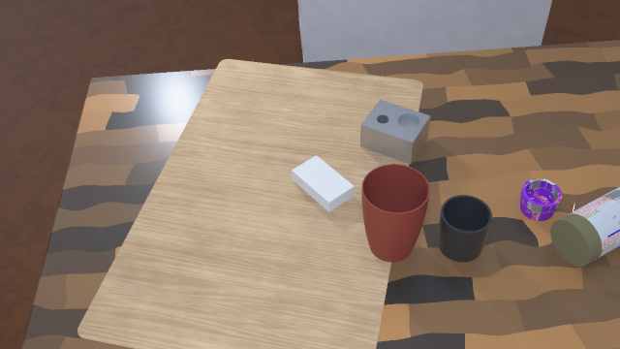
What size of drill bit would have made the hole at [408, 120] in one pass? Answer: 2.4 centimetres
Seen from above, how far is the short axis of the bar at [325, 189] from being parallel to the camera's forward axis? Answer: 50°
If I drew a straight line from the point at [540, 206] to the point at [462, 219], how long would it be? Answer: 7.6 centimetres
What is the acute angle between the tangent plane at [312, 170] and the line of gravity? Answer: 90°
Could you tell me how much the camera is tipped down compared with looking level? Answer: 46°
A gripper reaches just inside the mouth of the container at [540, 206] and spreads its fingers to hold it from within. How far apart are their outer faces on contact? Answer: 3.2 centimetres
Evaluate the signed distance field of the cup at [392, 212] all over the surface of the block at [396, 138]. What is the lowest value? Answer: 8.7 centimetres
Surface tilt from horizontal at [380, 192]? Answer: 85°
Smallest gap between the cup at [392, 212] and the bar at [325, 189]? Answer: 4.7 centimetres
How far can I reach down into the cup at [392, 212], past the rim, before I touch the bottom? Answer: 7.6 centimetres
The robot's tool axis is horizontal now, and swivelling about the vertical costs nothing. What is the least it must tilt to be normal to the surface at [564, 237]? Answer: 0°
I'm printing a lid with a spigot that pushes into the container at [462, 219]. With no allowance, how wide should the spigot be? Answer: 4.3 centimetres
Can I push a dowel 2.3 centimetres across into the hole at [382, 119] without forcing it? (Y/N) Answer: N
